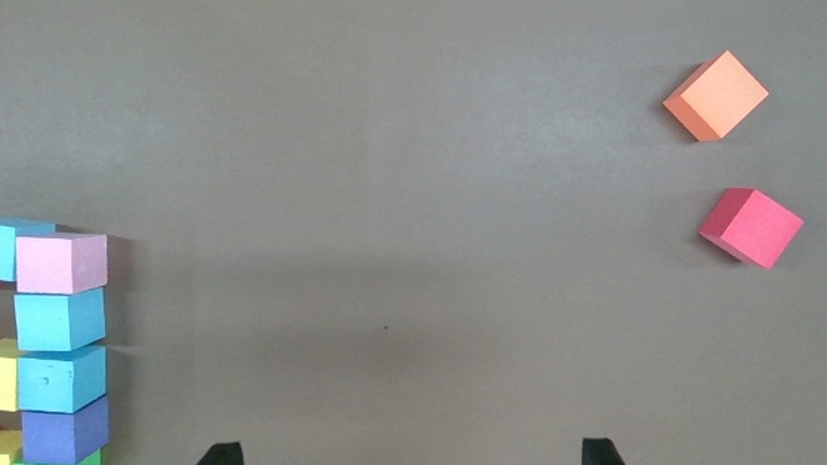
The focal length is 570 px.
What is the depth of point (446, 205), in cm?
63.8
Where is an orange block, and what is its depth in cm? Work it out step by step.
Position in the image: (719, 92)
Opposite edges: (692, 74), (739, 121)
Span in the image = √((739 - 692)² + (121 - 74)²) = 66 px
Actual span ≈ 6.5 cm
Distance from the camera = focal length × actual span / span in the image = 570 × 6.5 / 66 = 56.1 cm
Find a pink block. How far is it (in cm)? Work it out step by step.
Position in the image: (749, 224)
Opposite edges: (718, 205), (784, 247)
Span in the image = √((784 - 718)² + (247 - 205)²) = 78 px
Actual span ≈ 7.6 cm
Distance from the camera = focal length × actual span / span in the image = 570 × 7.6 / 78 = 55.5 cm
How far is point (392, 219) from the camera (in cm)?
64.3
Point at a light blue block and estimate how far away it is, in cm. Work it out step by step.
Position in the image: (55, 322)
Opposite edges: (58, 295), (62, 350)
Span in the image = √((62 - 58)² + (350 - 295)²) = 55 px
Actual span ≈ 6.0 cm
Distance from the camera = focal length × actual span / span in the image = 570 × 6.0 / 55 = 62.2 cm
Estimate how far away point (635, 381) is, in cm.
65.1
